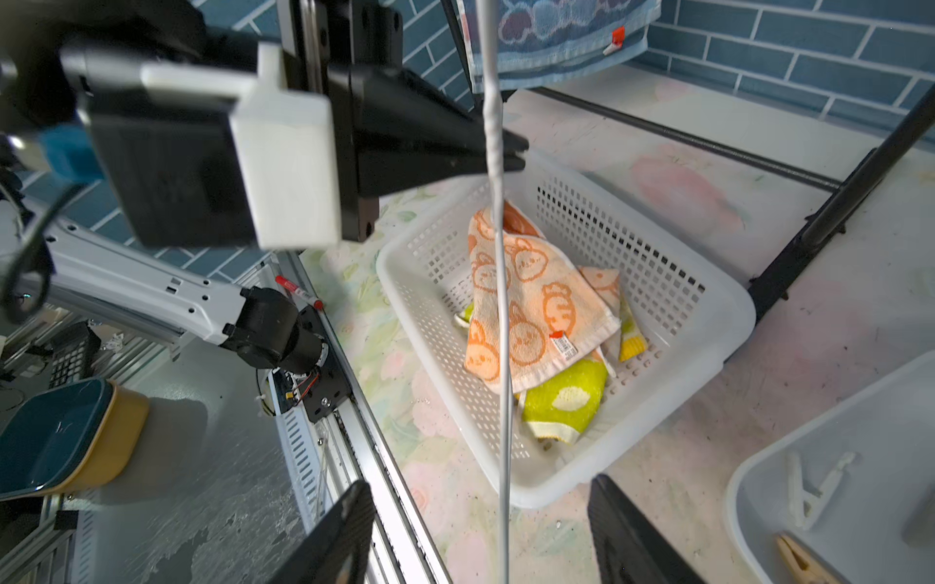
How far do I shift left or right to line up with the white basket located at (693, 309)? 214 mm to the right.
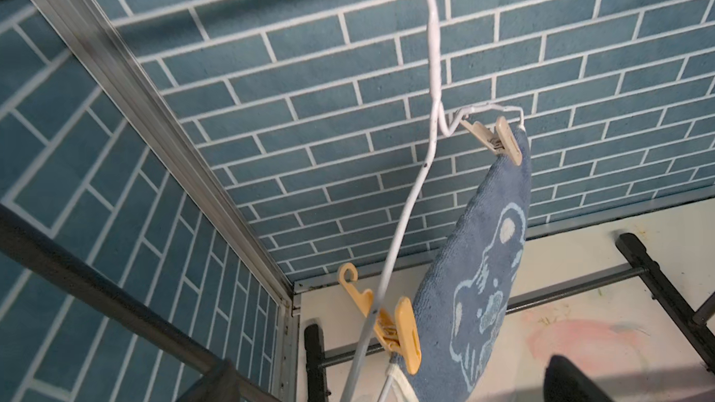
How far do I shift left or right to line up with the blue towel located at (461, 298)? 57 mm to the right.
